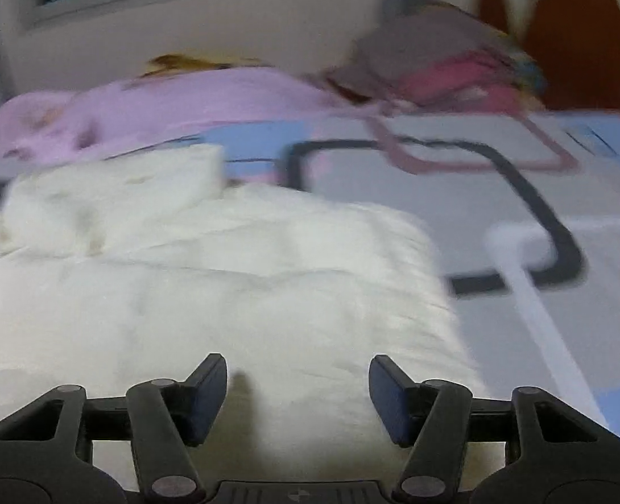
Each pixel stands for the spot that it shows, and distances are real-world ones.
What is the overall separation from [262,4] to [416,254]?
5.446 ft

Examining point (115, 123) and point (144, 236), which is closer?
point (144, 236)

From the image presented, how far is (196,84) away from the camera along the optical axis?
28.66 inches

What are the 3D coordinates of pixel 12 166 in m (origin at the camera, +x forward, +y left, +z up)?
(0.445, 0.386, 0.113)

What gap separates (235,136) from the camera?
483 mm

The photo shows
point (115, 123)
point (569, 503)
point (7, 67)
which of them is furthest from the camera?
point (7, 67)

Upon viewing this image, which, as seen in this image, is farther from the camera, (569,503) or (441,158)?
(441,158)

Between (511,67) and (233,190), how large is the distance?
1.212 metres

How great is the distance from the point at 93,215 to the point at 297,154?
0.220m

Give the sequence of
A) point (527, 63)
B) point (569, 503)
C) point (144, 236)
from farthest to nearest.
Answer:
point (527, 63) → point (144, 236) → point (569, 503)

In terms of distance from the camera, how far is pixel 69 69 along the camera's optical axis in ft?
4.881

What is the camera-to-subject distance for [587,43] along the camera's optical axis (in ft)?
3.245

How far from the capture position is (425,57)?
123.0 centimetres

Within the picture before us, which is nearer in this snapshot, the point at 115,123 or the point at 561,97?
the point at 115,123

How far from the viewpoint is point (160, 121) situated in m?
0.610

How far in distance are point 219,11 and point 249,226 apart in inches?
62.85

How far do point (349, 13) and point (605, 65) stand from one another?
107.2 cm

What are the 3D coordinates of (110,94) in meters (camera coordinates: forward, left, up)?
(0.681, 0.365, 0.292)

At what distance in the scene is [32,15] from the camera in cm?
130.5

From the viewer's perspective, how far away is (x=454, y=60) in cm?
116.2

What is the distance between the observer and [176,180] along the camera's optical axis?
32.1cm

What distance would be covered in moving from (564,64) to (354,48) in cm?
81.2

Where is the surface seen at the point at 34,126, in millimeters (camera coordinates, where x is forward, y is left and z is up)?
(828, 656, 304)
